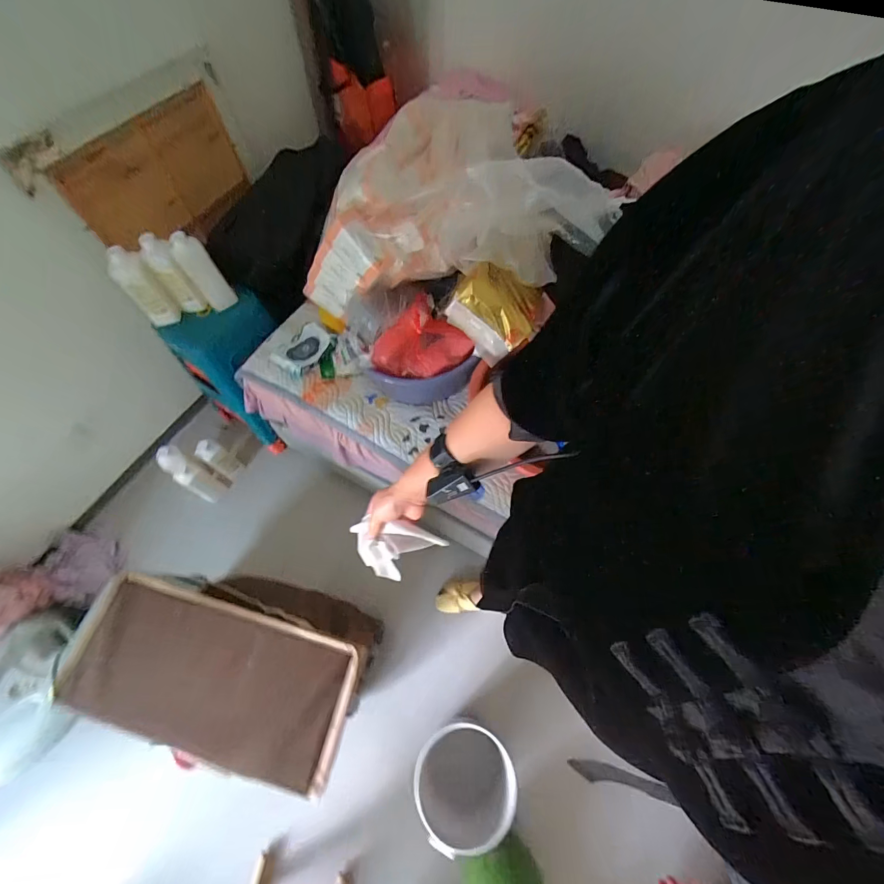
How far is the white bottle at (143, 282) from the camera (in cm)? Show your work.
Endpoints: (110, 246), (169, 325)
Actual size ≈ 29.1 cm
Apparent size = sqrt((169 - 110)^2 + (325 - 246)^2) = 99 px
Focal length ≈ 380 px
Distance from the camera = focal length * actual size / apparent size = 380 * 29.1 / 99 = 111.7 cm
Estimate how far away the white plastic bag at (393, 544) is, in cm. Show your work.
Endpoints: (375, 575), (433, 533)
Actual size ≈ 11.5 cm
Apparent size = sqrt((433 - 375)^2 + (575 - 533)^2) = 72 px
Distance from the camera = focal length * actual size / apparent size = 380 * 11.5 / 72 = 60.7 cm
